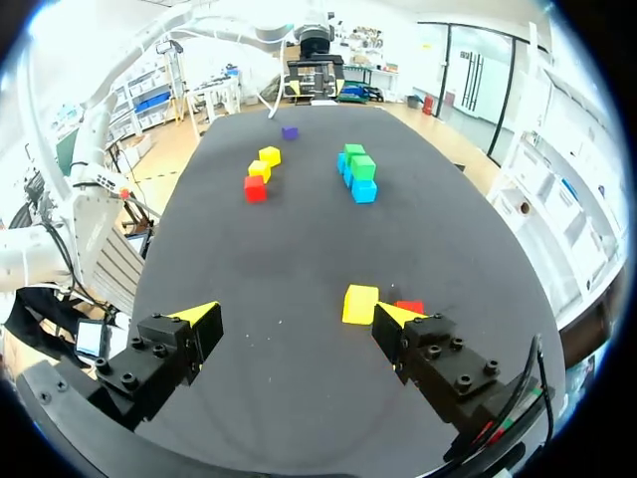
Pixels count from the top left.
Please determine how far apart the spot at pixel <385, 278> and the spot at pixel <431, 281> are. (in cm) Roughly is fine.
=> Straight-line distance, the spot at pixel <385, 278> to the spot at pixel <431, 281>: 7 cm.
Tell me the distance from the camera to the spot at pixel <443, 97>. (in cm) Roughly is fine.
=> Looking through the camera, the spot at pixel <443, 97> is about 312 cm away.
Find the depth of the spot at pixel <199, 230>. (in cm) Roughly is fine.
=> In camera coordinates, the spot at pixel <199, 230> has a depth of 29 cm.
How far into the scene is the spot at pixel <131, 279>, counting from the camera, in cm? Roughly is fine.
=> The z-distance from the camera to the spot at pixel <131, 279> is 47 cm.
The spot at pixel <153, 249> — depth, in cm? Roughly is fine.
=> The distance from the camera to the spot at pixel <153, 249> is 26 cm.
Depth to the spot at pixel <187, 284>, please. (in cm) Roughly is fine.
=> The distance from the camera to the spot at pixel <187, 284> is 23 cm.
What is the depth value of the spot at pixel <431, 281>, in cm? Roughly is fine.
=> The photo places the spot at pixel <431, 281> at a depth of 23 cm.
